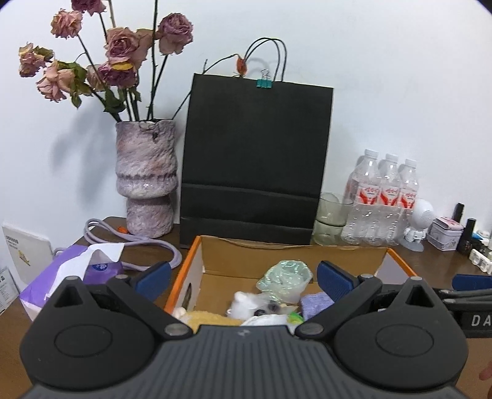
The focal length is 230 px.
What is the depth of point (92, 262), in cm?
21.4
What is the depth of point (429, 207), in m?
0.45
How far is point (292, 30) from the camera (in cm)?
38.7
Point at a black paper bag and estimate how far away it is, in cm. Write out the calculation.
Location: (255, 146)
Opposite edges: (183, 159), (323, 172)
Apparent span = √((323 − 183)² + (172 − 159)²) = 141 px
Actual span ≈ 24.2 cm
Distance from the camera = focal length × actual span ÷ apparent span = 230 × 24.2 ÷ 141 = 39.5 cm
